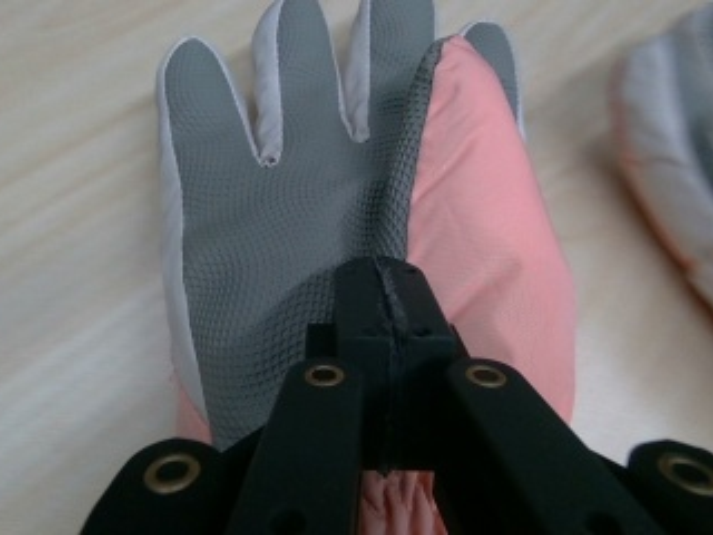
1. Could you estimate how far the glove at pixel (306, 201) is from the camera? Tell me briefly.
14.1 centimeters.
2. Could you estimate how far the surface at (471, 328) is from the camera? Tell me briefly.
11.2 centimeters.
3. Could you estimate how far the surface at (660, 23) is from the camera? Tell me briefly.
21.4 centimeters.
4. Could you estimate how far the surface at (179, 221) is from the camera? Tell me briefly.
13.3 centimeters.
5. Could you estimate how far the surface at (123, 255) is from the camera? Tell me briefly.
14.2 centimeters.
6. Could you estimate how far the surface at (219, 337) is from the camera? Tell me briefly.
11.1 centimeters.
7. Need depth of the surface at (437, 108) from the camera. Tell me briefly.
13.8 centimeters from the camera.
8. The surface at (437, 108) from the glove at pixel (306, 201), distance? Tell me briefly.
roughly 4.6 centimeters
